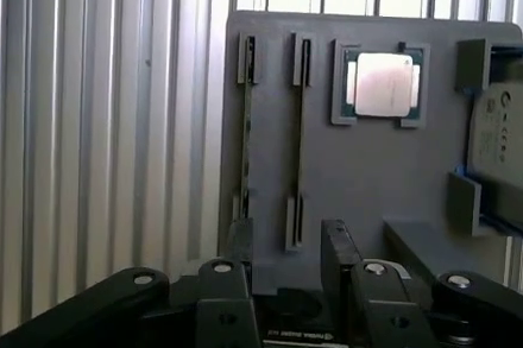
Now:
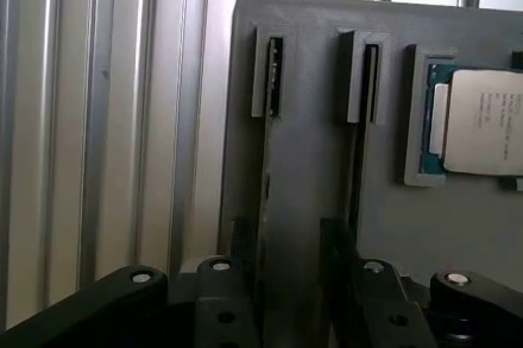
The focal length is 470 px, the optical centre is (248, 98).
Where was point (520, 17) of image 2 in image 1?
[400, 20]
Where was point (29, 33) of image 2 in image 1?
[101, 38]
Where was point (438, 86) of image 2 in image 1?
[349, 63]
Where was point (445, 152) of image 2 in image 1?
[355, 103]
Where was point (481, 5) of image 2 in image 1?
[380, 13]
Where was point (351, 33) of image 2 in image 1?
[294, 33]
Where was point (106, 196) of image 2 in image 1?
[150, 138]
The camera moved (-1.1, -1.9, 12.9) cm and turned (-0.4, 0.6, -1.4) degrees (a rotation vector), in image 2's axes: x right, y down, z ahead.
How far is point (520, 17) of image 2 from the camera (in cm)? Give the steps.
Match in image 1: (400, 20)
Lens distortion: small
With the camera's turn undone = (400, 20) rotated by (0.4, -0.6, 1.4) degrees = (397, 21)
Shift in x = 397 − 520 = -123 px
Pixels from centre = 397 − 248 = 149 px
Depth = (focal length × move right − pixels from centre × move ahead) / shift = (470 × (-1.1) − 149 × 12.9) / (-123) = (-517 − 1922.1) / (-123) = -2439.1 / (-123) = 19.8 cm
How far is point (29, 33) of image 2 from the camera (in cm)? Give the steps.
Match in image 1: (101, 38)
Lens distortion: small
With the camera's turn undone = (101, 38) rotated by (0.4, -0.6, 1.4) degrees = (97, 31)
Shift in x = 97 − 29 = 68 px
Pixels from centre = 97 − 248 = -151 px
Depth = (focal length × move right − pixels from centre × move ahead) / shift = (470 × (-1.1) − (-151) × 12.9) / 68 = (-517 − (-1947.9)) / 68 = 1430.9 / 68 = 21.0 cm
